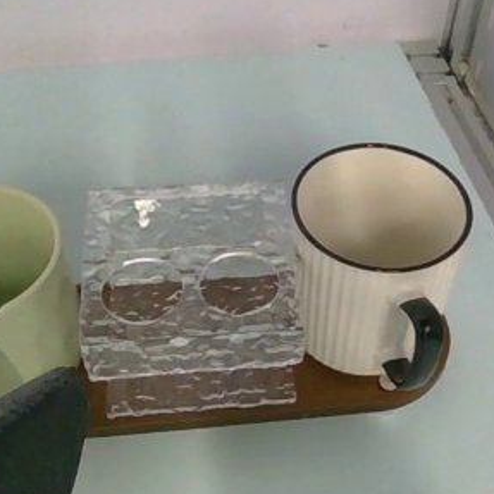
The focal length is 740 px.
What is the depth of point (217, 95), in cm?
61.4
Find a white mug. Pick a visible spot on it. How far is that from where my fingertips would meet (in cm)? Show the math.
Where the fingertips would meet: pixel (299, 382), depth ≈ 14.9 cm
White mug: pixel (379, 200), depth ≈ 39.6 cm
Ahead = object depth − fingertip depth = 39.6 − 14.9 = 24.7 cm
Right of the fingertips ≈ 4.2 cm
Down from the fingertips ≈ -6.9 cm
Distance = √(ahead² + right² + down²) = √(24.7² + 4.2² + (-6.9)²) = 26.0 cm
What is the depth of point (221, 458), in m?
0.403
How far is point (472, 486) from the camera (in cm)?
40.0
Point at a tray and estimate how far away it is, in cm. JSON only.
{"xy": [334, 393], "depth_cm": 40.1}
